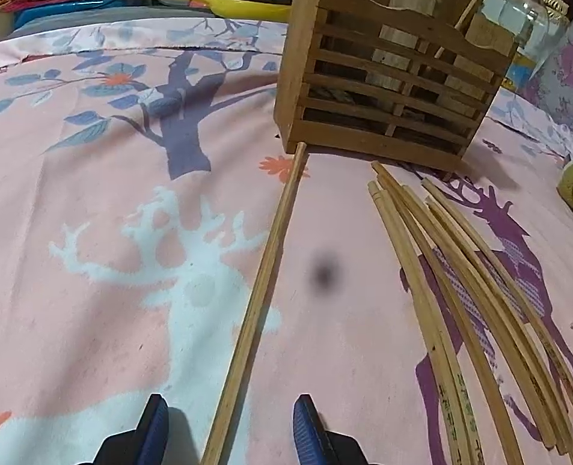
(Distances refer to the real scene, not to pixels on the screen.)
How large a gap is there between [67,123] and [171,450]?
0.724 feet

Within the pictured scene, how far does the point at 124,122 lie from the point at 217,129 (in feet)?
0.205

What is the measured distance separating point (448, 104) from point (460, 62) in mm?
36

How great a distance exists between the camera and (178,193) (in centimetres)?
18.8

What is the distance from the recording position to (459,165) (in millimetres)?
299

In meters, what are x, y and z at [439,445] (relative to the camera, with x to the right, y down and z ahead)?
(0.068, 0.084, 0.127)

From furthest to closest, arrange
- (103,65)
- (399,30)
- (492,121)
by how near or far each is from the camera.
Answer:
1. (492,121)
2. (103,65)
3. (399,30)

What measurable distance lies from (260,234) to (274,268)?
0.022 m

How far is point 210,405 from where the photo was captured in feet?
0.384

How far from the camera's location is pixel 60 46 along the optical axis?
332mm

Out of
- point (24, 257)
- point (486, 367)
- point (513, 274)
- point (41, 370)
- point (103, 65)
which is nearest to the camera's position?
point (41, 370)

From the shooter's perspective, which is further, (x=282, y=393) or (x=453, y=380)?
(x=453, y=380)

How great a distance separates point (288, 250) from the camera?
17.9 centimetres

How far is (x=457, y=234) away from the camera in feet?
0.736

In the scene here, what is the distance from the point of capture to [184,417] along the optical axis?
11.2cm

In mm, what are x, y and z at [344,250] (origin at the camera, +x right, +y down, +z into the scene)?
(30, 9, 189)

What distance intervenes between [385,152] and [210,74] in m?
0.168

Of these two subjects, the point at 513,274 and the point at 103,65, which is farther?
the point at 103,65

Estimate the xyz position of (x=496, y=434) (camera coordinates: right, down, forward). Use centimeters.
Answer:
(10.4, 8.7, 13.6)

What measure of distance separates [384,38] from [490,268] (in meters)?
0.157

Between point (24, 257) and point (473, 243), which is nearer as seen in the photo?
point (24, 257)

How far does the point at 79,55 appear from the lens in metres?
0.319

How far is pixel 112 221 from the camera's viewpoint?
0.164m
